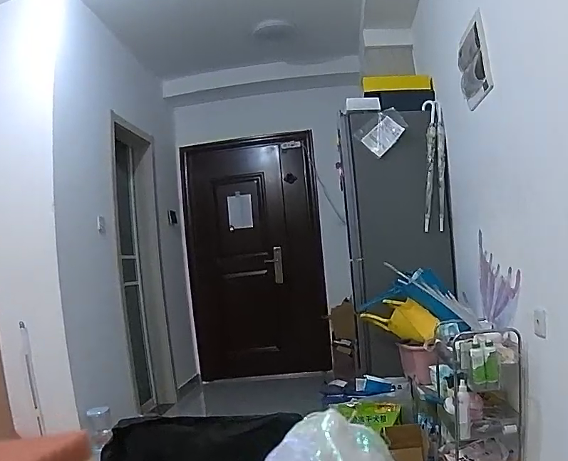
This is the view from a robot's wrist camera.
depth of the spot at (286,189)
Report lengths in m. Around 4.603 meters.
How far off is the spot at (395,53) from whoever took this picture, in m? About 3.489 meters from the camera.
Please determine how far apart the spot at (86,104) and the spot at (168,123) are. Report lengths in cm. Looks like 161.1 centimeters.
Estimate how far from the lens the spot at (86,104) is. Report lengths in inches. The depth is 117.3 inches.
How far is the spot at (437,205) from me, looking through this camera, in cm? Estimated at 276.7 centimeters.
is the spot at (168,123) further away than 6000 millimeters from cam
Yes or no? No.
